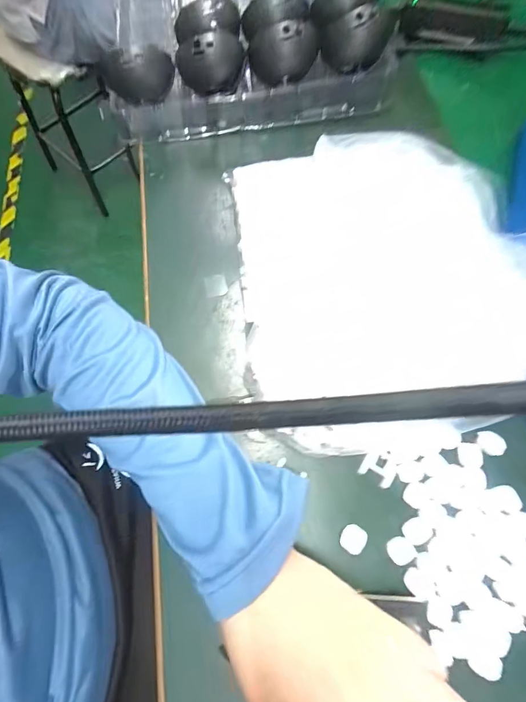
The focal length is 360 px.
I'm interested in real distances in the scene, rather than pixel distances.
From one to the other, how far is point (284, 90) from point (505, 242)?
27.1cm

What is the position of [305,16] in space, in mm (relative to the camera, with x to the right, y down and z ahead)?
(39, -327, 336)

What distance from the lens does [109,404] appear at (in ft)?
0.758

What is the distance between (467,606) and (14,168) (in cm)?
192.4

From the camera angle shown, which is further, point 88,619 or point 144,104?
point 144,104

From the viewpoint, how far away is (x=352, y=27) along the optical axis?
12.84 inches

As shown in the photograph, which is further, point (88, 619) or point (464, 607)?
point (88, 619)

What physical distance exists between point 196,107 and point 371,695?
1.581ft

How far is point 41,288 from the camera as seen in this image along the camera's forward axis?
246 millimetres

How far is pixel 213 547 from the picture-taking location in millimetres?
201

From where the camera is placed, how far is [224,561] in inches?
7.77

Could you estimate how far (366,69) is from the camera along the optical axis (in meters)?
0.368

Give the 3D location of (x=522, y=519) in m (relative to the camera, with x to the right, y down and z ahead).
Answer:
(0.175, 0.114, 0.270)

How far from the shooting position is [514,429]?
289mm

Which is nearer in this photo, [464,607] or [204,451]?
[204,451]

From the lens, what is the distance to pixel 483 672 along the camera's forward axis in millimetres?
241

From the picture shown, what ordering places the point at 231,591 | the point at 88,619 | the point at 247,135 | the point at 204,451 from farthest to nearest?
1. the point at 247,135
2. the point at 88,619
3. the point at 204,451
4. the point at 231,591

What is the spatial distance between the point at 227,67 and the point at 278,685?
0.474m

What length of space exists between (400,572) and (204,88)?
1.531 feet

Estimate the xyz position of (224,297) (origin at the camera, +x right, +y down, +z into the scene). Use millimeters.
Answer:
(-37, -51, 327)

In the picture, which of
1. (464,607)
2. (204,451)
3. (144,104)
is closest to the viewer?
(204,451)

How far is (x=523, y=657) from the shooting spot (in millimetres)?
248

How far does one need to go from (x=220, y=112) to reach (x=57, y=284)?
0.898 feet
